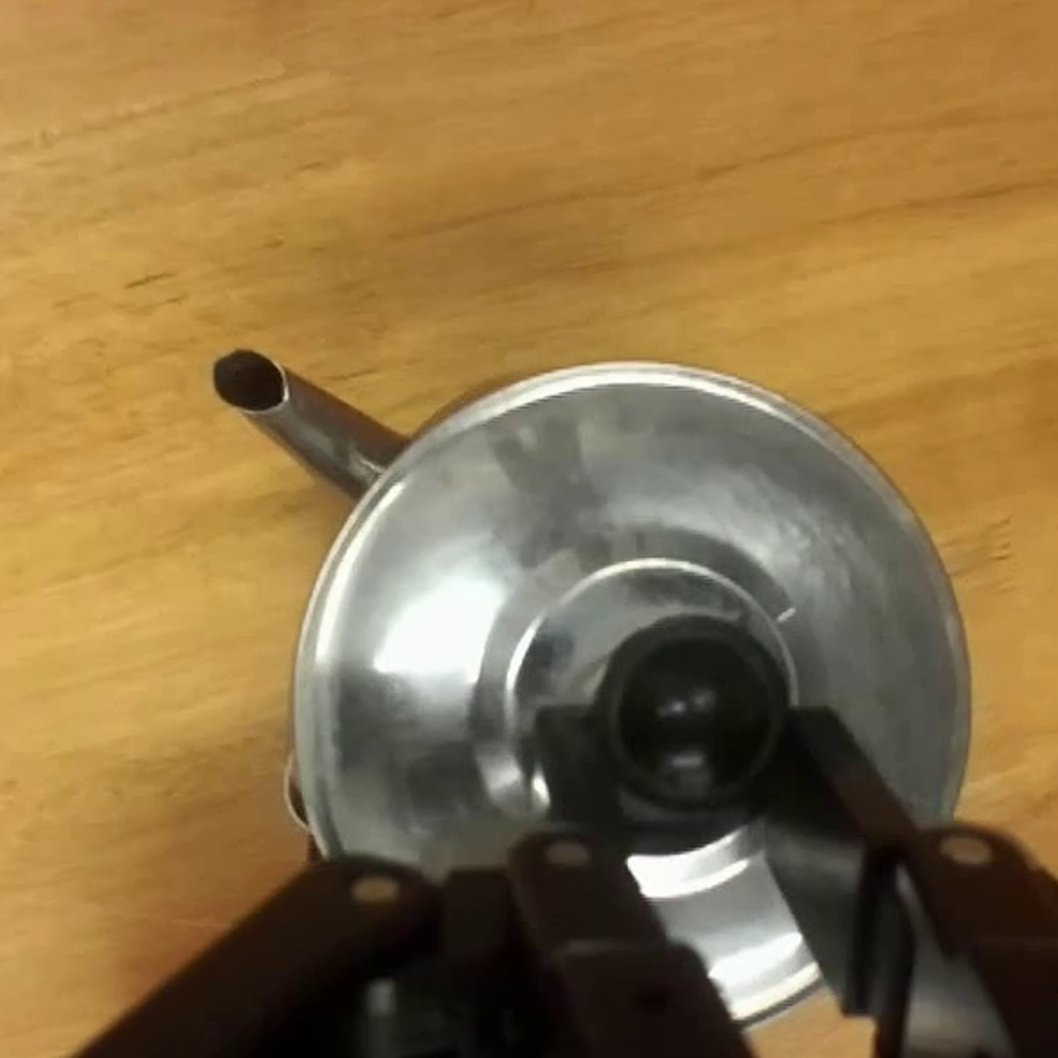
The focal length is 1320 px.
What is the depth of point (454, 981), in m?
0.12
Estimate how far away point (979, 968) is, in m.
0.10
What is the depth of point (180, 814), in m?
0.35
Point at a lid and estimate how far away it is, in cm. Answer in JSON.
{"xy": [619, 497], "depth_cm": 18.7}
